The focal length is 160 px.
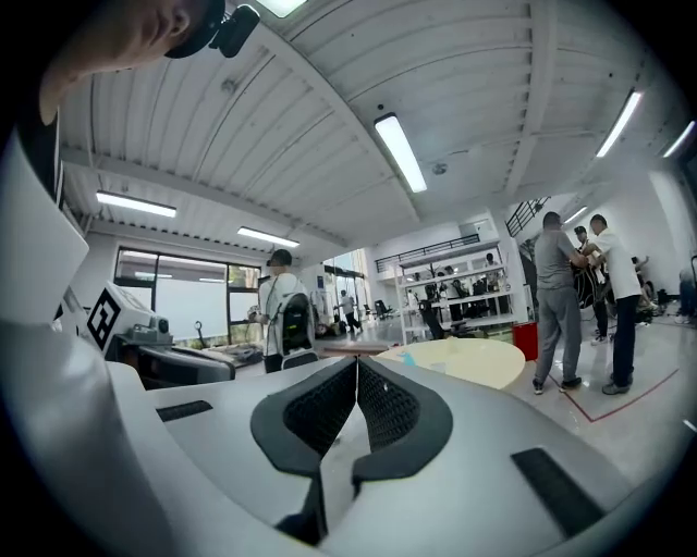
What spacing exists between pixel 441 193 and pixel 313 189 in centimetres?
217.4

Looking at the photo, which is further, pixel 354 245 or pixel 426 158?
pixel 354 245

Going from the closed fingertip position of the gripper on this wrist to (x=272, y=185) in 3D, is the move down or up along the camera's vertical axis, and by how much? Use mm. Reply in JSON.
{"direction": "up", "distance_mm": 1315}

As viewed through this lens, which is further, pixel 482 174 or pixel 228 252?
pixel 228 252

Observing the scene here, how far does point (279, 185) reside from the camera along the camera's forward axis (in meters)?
1.951

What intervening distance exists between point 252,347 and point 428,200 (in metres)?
3.647

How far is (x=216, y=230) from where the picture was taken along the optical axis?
260.9 cm

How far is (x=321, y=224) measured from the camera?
3214 mm

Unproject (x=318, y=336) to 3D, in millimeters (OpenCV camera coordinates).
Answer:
(-1205, 1882, 4983)

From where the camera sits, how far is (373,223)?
3.444 meters

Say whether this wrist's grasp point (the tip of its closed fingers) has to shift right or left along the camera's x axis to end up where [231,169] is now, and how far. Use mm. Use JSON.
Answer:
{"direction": "left", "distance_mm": 1484}

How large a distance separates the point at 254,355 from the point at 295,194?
2.185m

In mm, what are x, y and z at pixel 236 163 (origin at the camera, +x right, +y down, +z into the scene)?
(-1382, -1322, 1419)

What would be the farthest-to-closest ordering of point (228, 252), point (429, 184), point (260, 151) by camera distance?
point (228, 252) → point (429, 184) → point (260, 151)

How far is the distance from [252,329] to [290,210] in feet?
10.706

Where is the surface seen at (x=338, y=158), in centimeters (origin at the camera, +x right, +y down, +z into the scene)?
(-21.7, -141.7, 168.6)

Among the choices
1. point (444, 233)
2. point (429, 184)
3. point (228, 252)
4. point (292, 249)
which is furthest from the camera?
point (444, 233)

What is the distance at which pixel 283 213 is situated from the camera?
8.590ft

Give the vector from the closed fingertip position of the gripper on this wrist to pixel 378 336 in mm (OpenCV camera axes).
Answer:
(638, 1642, 4424)

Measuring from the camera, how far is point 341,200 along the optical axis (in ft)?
8.171

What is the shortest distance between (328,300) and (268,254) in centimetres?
248.8

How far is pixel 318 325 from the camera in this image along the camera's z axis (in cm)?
497.4

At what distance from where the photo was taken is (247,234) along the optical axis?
2351 millimetres

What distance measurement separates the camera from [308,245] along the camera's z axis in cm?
412.0

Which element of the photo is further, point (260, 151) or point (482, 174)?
point (482, 174)

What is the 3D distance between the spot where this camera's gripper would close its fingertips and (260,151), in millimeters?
2170

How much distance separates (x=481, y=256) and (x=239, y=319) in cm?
930.6
